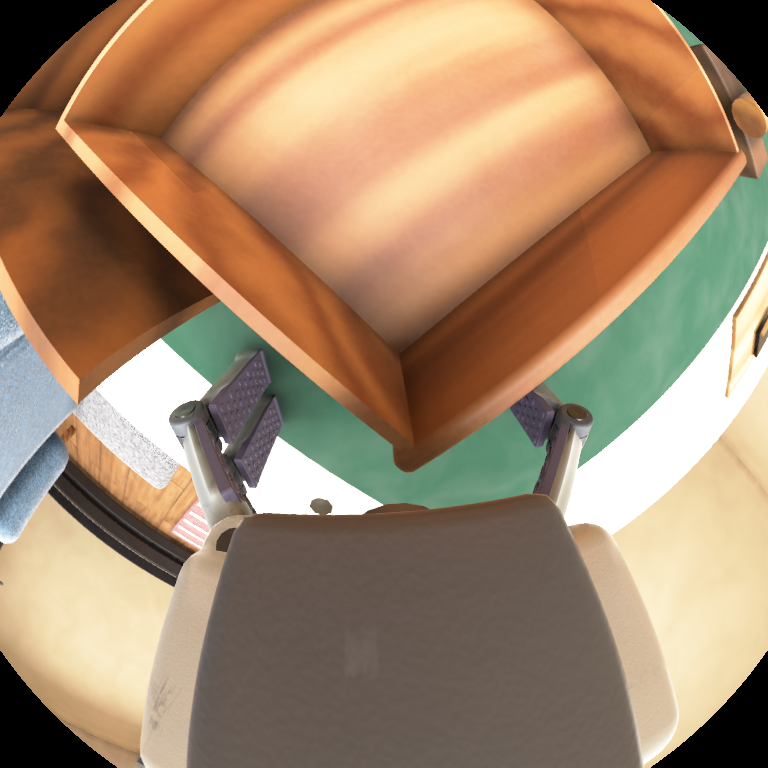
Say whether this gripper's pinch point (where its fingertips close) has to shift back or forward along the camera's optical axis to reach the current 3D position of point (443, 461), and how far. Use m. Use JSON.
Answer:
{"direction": "forward", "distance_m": 0.034}

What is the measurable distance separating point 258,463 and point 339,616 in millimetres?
112

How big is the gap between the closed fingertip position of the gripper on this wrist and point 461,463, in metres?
0.079

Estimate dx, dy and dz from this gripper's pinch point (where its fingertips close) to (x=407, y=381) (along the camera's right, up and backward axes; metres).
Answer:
(0.008, 0.000, 0.035)

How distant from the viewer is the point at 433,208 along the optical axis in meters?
0.089

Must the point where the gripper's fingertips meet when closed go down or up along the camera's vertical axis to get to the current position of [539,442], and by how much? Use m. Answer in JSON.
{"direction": "down", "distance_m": 0.023}

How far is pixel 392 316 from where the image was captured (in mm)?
111

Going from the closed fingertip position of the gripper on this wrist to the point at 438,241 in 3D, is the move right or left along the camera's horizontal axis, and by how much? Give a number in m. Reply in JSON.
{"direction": "right", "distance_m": 0.020}

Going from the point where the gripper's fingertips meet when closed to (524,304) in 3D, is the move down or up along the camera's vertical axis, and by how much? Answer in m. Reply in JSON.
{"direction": "up", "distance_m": 0.023}

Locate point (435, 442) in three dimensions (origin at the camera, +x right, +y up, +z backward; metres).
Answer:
(0.013, -0.015, -0.069)

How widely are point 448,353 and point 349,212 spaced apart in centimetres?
6.3

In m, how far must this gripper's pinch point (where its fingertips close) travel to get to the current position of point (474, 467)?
0.089

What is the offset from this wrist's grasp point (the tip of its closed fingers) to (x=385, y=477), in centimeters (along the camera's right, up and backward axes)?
(0.0, -6.0, -4.0)

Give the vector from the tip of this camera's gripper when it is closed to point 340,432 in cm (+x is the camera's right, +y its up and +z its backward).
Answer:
(-2.5, -2.7, -2.0)

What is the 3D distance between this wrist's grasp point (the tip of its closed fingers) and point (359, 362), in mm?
55

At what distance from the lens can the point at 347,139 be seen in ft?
0.244

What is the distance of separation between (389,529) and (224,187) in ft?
0.407

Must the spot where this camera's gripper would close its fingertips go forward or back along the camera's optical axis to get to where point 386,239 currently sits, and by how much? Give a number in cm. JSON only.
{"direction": "back", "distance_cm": 3.7}

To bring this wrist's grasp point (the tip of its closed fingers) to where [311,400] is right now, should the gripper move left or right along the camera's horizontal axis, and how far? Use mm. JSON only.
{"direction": "left", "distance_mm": 38}

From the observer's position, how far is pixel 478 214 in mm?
90
